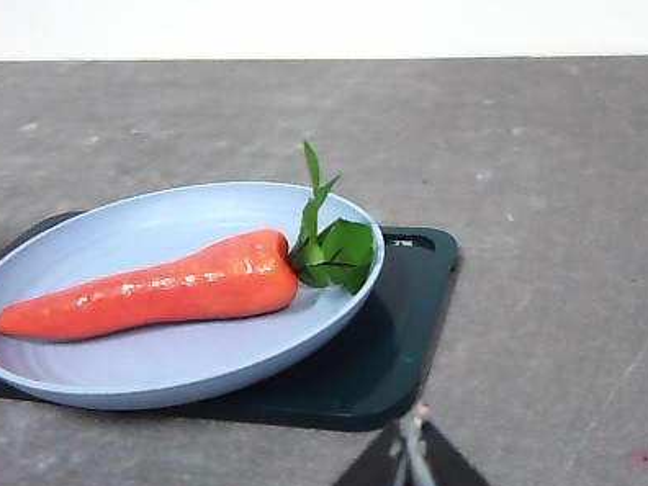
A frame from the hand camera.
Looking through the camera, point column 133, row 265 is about 41.9 centimetres away.
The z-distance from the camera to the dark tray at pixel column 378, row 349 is 33.7 centimetres.
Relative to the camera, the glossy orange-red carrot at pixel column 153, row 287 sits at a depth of 35.6 centimetres.
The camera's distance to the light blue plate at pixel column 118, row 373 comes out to 34.5 centimetres.
